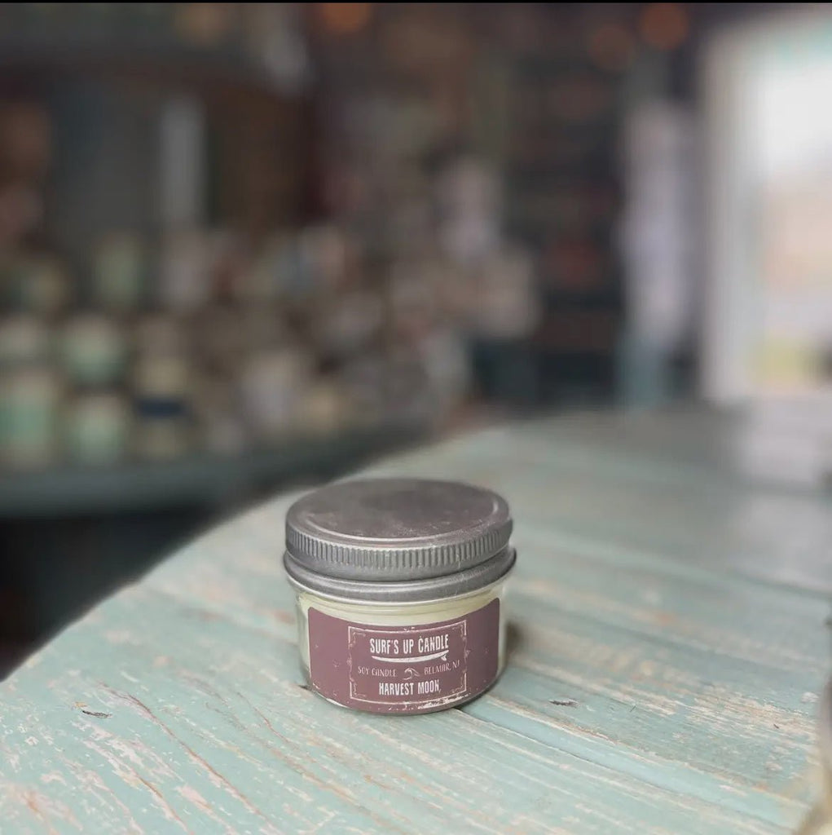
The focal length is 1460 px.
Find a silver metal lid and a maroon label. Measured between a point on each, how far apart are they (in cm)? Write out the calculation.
Silver metal lid: pixel (396, 533), depth ≈ 45.0 cm
Maroon label: pixel (404, 660), depth ≈ 44.1 cm
Gap across the image ≈ 3.8 cm
Depth gap = 45.0 - 44.1 = 0.9 cm
Straight-line distance = √(gap across the image² + depth gap²) = √(3.8² + 0.9²) = 3.9 cm
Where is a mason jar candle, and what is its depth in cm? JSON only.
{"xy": [399, 592], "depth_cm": 43.7}
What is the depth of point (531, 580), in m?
0.555
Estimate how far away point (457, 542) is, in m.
0.444
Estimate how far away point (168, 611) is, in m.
0.522
